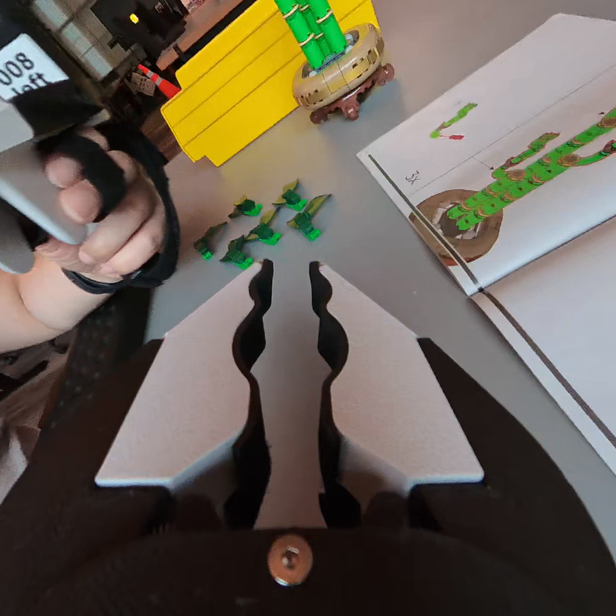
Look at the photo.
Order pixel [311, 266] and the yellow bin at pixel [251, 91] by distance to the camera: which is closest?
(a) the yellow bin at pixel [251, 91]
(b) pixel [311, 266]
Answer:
b
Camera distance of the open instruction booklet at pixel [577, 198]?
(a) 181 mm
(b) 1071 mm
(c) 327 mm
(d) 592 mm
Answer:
a
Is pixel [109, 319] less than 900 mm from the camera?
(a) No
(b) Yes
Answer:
b
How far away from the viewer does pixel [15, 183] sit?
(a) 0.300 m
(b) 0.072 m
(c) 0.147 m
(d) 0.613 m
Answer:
c
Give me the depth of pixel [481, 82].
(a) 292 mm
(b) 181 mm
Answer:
a
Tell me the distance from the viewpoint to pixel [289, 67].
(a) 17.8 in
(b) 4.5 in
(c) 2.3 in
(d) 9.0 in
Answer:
a
